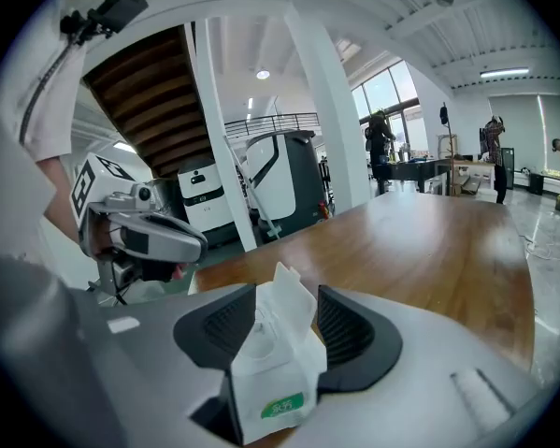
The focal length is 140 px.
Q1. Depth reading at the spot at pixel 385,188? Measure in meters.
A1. 1.22 m

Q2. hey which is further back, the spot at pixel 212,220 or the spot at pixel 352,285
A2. the spot at pixel 212,220

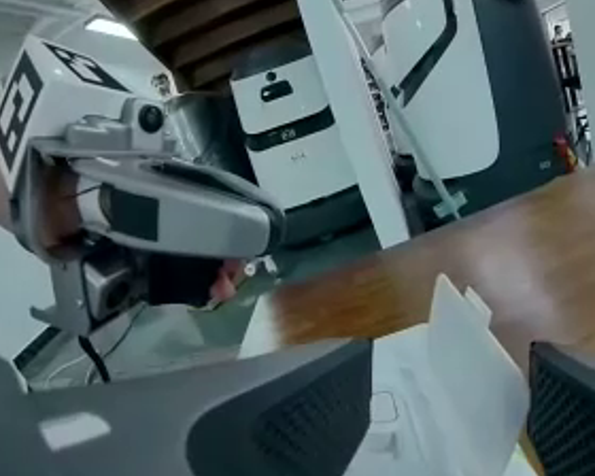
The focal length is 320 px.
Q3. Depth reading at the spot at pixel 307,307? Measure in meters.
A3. 0.40 m

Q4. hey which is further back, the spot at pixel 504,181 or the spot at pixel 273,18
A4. the spot at pixel 273,18

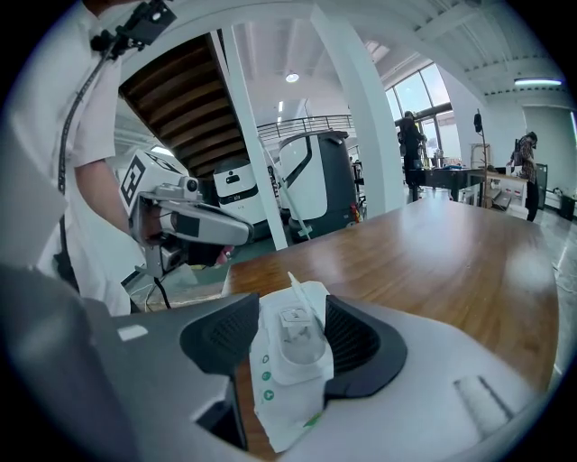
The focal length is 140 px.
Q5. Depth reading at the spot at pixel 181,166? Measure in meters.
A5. 1.96 m

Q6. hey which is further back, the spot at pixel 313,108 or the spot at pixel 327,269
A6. the spot at pixel 313,108

